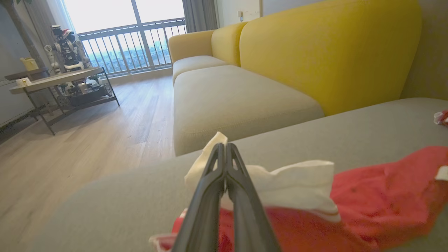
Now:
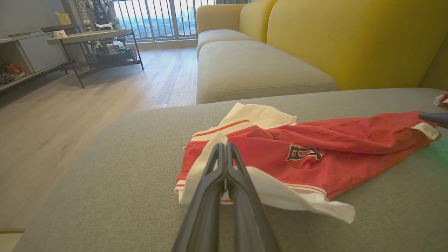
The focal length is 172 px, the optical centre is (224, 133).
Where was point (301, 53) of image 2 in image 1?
[277, 75]
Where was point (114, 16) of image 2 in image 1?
[84, 56]
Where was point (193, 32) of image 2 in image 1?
[168, 60]
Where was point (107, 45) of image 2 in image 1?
[79, 85]
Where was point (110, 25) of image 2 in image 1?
[81, 65]
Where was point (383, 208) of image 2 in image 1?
out of view
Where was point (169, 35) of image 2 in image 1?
[144, 66]
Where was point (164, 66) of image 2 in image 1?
[141, 99]
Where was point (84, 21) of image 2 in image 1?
[52, 64]
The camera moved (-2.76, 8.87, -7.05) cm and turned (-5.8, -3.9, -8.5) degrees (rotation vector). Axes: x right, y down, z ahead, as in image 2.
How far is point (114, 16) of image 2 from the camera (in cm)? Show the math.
Match in image 1: (84, 56)
Lens distortion: too large to triangulate
Depth by eye ≈ 227.7 cm
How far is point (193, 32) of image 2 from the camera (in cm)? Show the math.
Match in image 1: (168, 60)
Lens distortion: small
Corrected for the turn = (168, 60) rotated by (5.8, 3.9, 8.5) degrees = (191, 33)
Shift in x = 191 − 193 = -2 px, too small to triangulate
Depth by eye ≈ 352.3 cm
